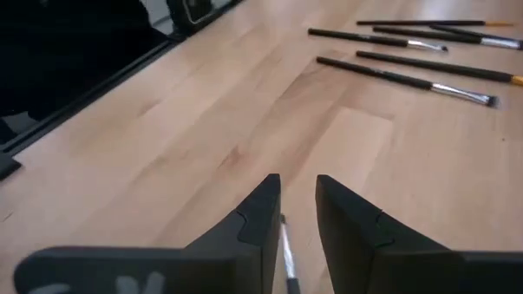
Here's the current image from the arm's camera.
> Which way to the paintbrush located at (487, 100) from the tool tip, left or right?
right
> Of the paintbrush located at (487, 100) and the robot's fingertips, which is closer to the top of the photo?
the paintbrush located at (487, 100)
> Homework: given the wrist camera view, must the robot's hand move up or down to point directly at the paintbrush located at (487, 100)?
up
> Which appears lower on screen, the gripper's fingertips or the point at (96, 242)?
the point at (96, 242)
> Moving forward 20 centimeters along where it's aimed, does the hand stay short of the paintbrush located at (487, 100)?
nope
